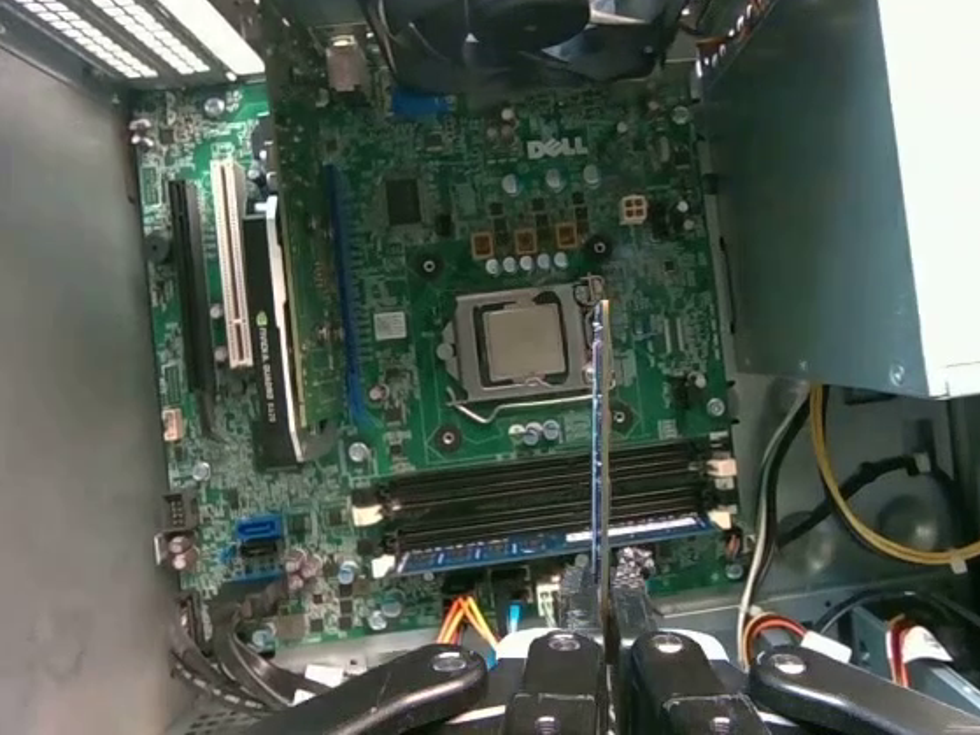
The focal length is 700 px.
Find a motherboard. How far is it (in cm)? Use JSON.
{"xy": [383, 262], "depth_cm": 30.3}
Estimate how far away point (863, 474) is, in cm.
32.3
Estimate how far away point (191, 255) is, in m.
0.29
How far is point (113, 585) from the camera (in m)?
0.25
